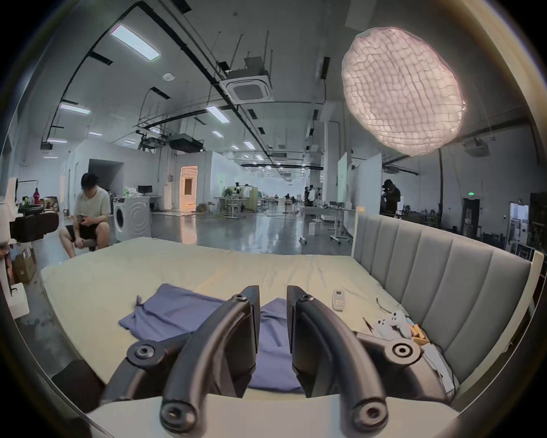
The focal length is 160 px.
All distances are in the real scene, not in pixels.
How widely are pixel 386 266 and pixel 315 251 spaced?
2.105 meters

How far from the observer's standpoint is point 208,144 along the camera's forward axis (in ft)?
23.488

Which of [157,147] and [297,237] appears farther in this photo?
[157,147]

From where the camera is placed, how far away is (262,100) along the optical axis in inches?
127.03

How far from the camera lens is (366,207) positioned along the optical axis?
2893 millimetres

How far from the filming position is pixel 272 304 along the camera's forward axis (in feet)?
1.745

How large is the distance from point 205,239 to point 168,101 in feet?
21.670

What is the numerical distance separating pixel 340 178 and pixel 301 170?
3.213 m

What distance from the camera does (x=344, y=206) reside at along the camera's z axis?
11.748 feet

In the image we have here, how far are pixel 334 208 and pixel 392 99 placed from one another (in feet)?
9.082

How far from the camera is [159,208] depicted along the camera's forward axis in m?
6.470

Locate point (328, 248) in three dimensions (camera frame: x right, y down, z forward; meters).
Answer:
(1.022, 0.553, 2.910)

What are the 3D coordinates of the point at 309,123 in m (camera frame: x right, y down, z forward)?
(1.690, -4.505, 6.625)

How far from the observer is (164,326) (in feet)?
1.197

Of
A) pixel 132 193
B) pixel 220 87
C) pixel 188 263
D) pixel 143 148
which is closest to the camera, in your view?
pixel 188 263

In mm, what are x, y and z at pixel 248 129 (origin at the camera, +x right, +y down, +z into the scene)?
(-1013, -3617, 5815)

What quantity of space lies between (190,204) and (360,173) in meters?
7.142

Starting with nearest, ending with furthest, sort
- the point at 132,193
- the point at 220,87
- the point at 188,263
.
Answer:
the point at 188,263
the point at 132,193
the point at 220,87

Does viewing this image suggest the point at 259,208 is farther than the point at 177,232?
Yes

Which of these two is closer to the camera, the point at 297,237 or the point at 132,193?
the point at 132,193

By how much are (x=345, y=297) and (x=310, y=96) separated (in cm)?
700.6

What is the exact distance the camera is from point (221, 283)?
0.713 metres

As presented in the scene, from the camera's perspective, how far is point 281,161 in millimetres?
7647
